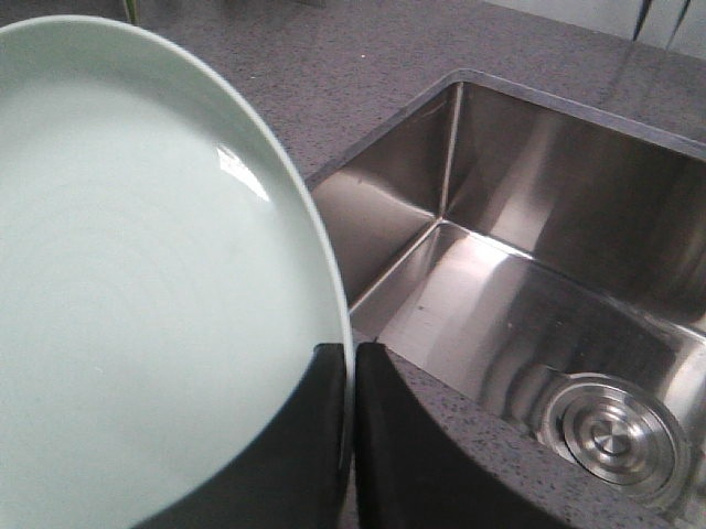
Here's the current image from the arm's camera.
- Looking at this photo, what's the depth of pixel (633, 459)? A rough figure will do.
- 50cm
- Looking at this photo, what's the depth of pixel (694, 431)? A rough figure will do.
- 51cm
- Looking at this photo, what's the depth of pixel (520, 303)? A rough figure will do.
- 61cm
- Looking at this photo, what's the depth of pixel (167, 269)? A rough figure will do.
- 15cm
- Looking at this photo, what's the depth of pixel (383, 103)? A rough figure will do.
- 52cm
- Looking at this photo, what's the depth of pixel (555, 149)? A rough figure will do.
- 56cm
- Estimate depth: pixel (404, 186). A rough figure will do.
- 59cm
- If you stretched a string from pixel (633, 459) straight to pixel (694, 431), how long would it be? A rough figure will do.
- 7cm
